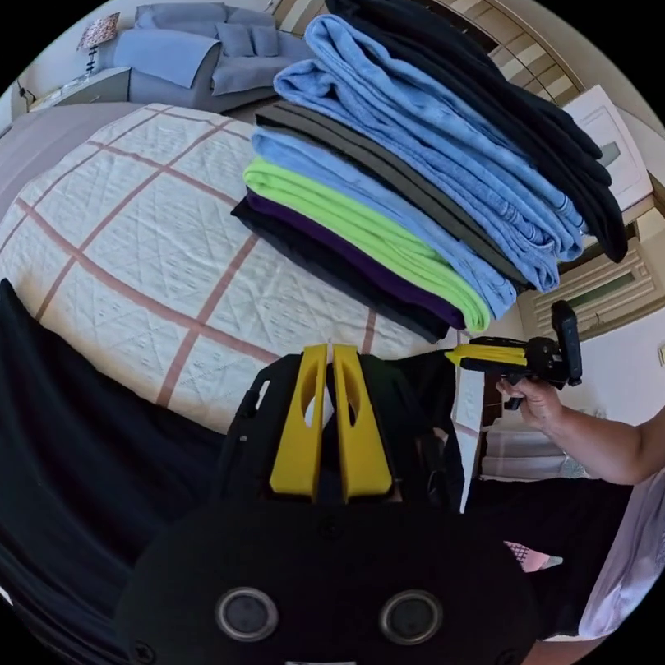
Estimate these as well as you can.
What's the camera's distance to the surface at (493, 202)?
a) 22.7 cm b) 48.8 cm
a
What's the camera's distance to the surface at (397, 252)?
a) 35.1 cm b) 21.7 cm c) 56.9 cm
a
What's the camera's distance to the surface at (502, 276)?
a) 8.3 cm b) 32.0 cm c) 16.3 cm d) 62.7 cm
b
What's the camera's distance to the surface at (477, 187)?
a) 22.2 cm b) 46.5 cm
a
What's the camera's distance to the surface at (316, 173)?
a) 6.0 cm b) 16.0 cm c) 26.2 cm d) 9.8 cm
c
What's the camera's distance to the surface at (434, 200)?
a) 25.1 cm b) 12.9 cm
a
